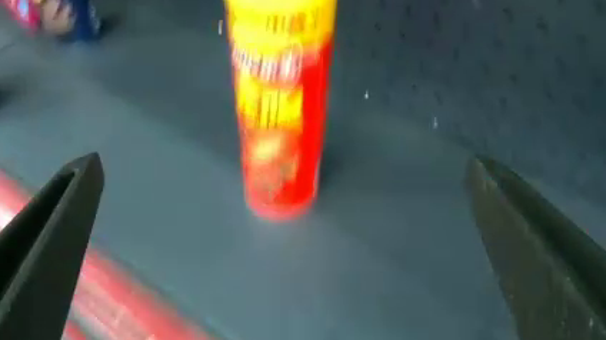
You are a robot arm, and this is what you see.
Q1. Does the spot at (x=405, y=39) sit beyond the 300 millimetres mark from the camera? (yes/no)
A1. Yes

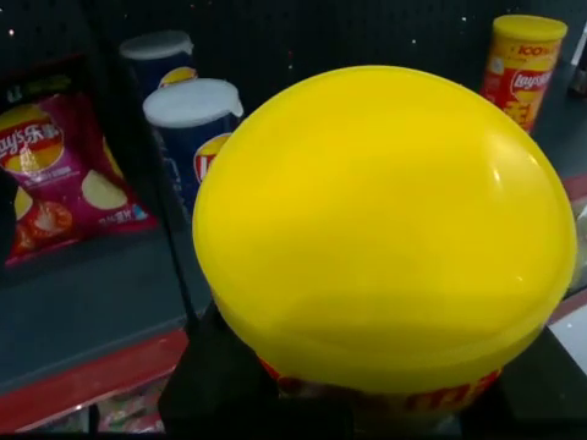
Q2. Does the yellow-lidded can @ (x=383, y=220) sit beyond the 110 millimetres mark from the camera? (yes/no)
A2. No

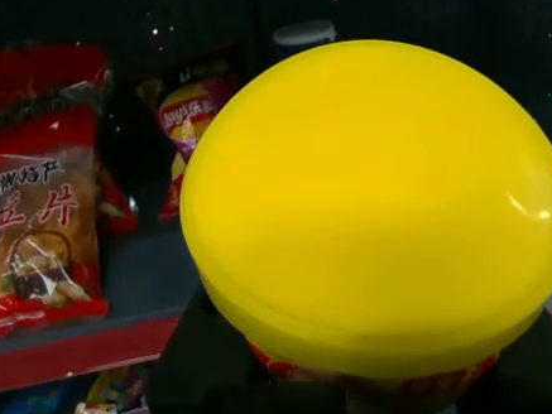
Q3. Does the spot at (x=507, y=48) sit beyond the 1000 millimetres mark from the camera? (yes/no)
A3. No

